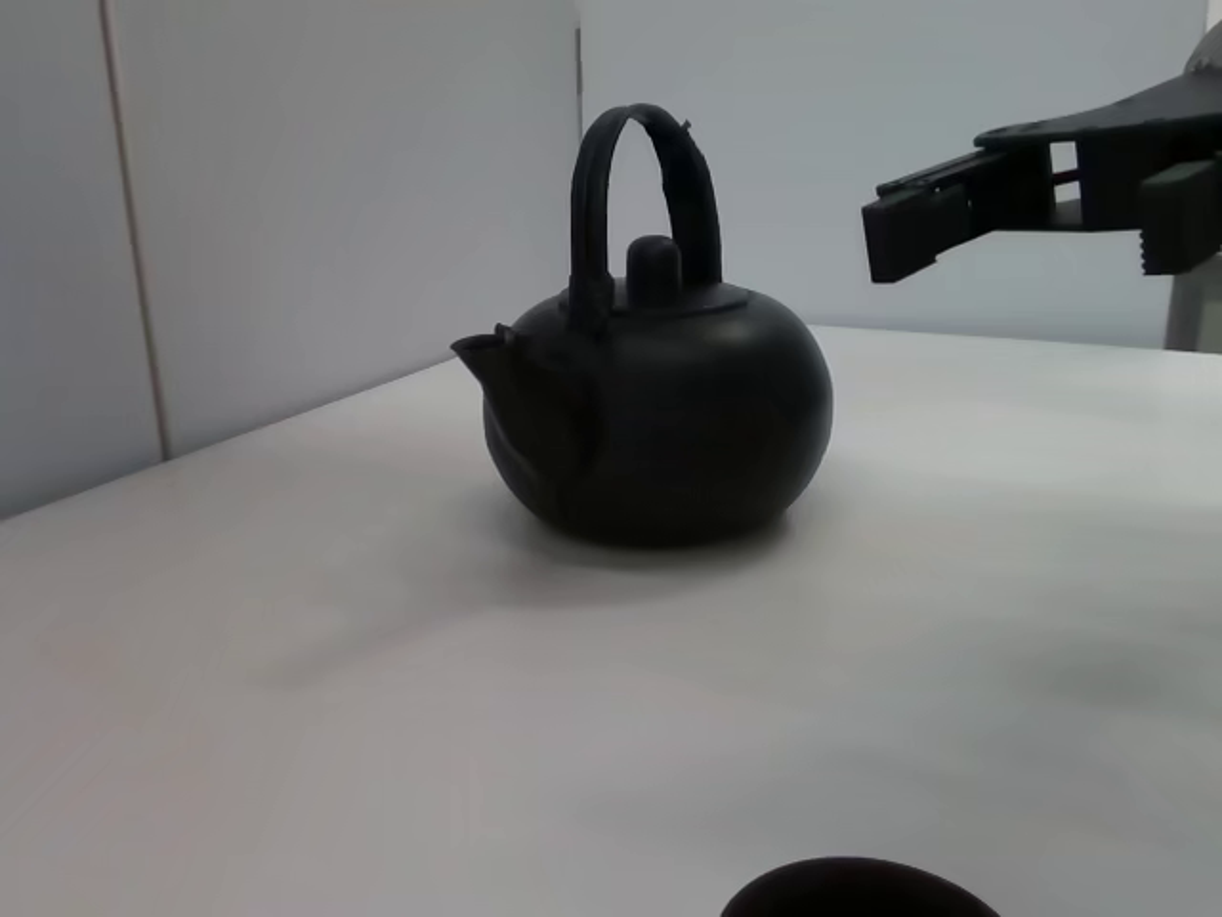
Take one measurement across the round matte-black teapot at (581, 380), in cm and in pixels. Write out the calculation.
Real size ≈ 11.0 cm
Endpoints: (488, 437), (738, 287)
Size in pixels = √((738 - 488)² + (437 - 287)²) = 292 px
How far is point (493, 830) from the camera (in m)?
0.27
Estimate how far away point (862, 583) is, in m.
0.40
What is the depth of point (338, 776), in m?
0.30
